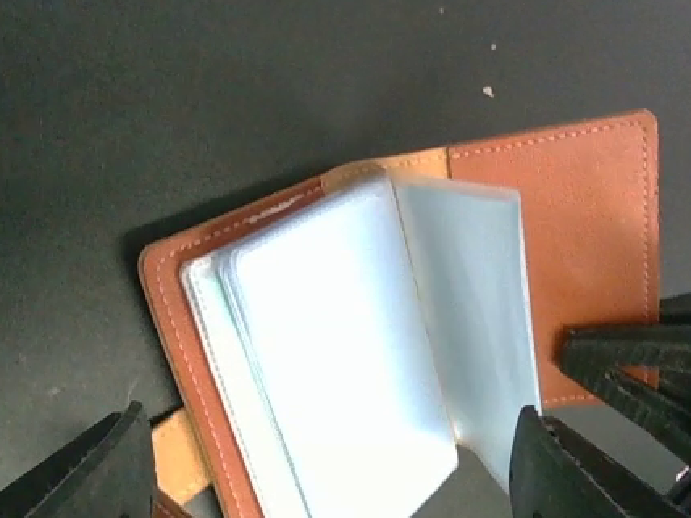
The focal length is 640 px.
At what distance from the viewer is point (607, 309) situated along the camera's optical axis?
0.20 m

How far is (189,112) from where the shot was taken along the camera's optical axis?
153 mm

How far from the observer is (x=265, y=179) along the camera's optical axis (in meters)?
0.17

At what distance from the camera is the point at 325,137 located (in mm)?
182

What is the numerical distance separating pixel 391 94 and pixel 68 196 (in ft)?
0.35

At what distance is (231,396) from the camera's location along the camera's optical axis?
0.15 metres

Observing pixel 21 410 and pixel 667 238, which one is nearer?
pixel 21 410

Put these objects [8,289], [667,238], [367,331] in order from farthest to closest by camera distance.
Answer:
[667,238]
[367,331]
[8,289]

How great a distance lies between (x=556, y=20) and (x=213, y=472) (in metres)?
0.23

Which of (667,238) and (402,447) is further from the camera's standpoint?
(667,238)

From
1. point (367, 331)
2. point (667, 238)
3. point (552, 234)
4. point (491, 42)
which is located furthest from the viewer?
point (667, 238)

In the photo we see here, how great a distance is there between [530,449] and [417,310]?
9.1cm

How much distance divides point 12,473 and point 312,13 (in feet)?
0.45

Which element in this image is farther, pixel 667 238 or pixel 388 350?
pixel 667 238

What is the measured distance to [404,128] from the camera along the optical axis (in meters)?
0.20

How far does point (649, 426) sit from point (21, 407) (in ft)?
0.59

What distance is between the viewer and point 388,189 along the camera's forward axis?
16.8 cm

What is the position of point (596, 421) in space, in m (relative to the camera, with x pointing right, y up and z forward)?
(0.117, -0.076, 0.301)

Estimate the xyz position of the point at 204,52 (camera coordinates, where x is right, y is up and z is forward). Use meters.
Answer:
(-0.035, 0.051, 0.155)

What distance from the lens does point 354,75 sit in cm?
19.0

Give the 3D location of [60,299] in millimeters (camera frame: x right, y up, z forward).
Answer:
(-61, -9, 134)

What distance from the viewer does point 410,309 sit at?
0.582ft

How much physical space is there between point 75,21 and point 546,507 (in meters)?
0.13
